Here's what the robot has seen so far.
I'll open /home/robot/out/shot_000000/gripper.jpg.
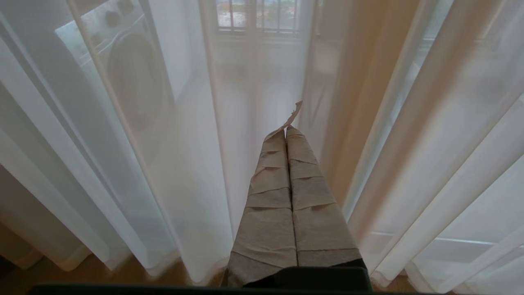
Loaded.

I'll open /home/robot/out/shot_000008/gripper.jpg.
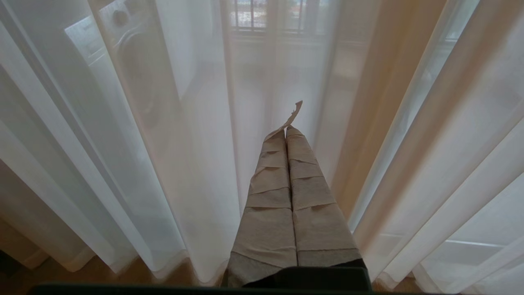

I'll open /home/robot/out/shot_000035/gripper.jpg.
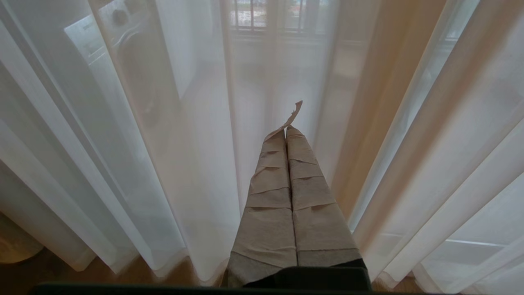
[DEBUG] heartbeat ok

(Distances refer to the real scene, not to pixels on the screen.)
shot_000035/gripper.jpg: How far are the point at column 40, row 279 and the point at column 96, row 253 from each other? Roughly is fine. about 0.29 metres
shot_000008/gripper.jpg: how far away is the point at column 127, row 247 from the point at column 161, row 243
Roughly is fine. about 0.21 metres
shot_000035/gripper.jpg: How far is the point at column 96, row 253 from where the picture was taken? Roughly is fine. about 0.97 metres
